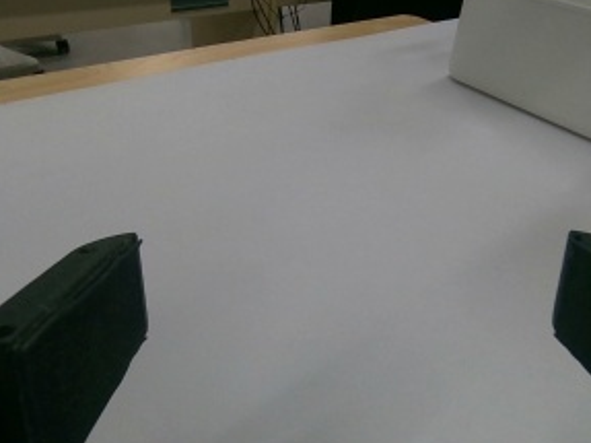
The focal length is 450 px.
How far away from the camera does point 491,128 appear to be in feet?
1.23

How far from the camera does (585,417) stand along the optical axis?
17.8 cm

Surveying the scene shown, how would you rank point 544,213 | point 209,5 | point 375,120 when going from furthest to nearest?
point 209,5 → point 375,120 → point 544,213

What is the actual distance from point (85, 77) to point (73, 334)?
1.403 ft

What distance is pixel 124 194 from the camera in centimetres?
26.7

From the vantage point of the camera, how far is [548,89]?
37.7cm

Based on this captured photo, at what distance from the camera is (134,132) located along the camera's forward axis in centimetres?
32.2

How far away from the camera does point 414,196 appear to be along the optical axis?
28.8 cm

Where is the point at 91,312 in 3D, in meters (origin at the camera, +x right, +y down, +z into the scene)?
(-0.033, 0.015, 0.072)

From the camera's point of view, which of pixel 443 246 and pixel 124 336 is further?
pixel 443 246

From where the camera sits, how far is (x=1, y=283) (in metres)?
0.21

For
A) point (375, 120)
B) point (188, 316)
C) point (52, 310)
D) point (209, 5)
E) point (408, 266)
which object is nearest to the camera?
point (52, 310)

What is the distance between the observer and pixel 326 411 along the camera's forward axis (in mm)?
172

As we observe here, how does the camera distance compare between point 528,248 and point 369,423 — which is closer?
point 369,423

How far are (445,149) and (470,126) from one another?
0.05m

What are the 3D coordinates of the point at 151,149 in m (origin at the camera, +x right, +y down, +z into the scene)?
(-0.098, -0.049, 0.307)

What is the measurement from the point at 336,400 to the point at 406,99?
303 millimetres

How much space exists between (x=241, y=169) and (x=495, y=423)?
0.664 feet

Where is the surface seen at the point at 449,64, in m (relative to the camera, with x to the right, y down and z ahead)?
(0.155, -0.157, 0.444)

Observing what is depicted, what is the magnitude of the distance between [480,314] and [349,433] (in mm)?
93

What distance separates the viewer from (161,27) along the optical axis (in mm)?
2280

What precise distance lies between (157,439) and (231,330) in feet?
0.17

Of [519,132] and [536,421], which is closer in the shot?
[536,421]
